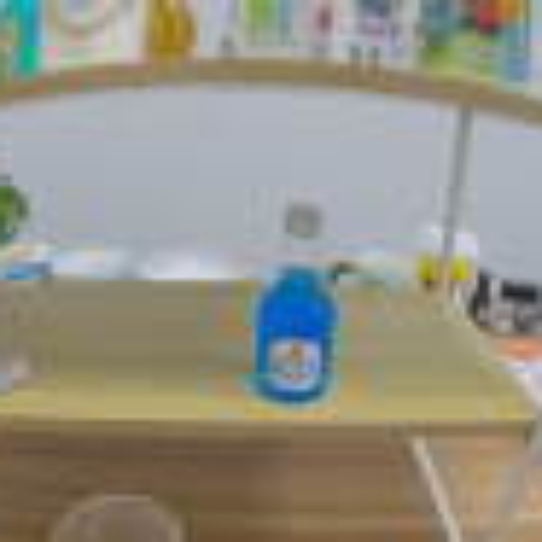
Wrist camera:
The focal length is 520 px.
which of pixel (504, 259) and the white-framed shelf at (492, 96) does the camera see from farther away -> pixel (504, 259)
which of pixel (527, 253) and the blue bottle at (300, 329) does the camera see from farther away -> pixel (527, 253)
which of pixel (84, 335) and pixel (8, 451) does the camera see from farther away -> pixel (8, 451)
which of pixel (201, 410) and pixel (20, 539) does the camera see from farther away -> pixel (20, 539)
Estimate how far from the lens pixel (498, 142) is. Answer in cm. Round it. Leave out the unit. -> 201
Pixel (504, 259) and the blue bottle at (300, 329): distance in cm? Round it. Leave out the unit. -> 221
